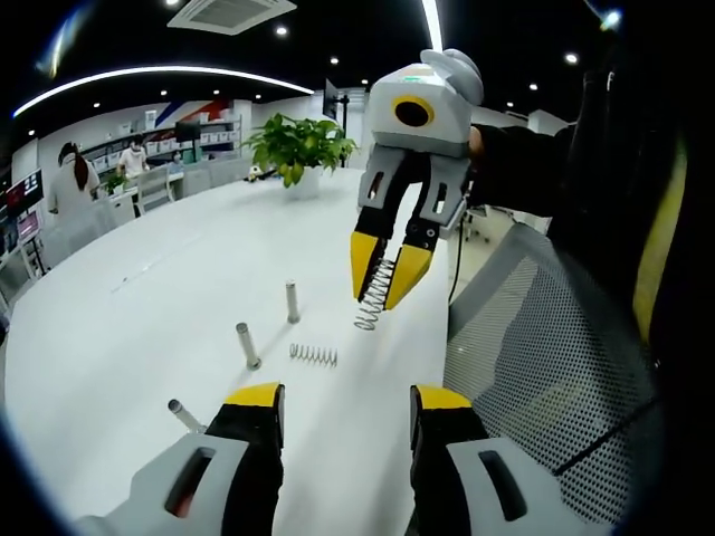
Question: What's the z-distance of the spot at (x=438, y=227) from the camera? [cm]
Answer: 15.4 cm.

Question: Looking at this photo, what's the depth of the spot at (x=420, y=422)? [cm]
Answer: 7.5 cm.

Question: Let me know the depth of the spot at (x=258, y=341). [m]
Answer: 0.256 m.

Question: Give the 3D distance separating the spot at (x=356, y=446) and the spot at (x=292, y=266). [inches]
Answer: 12.4 in.

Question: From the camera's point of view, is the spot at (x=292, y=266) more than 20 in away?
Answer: Nope.

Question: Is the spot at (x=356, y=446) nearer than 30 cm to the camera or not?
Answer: Yep.

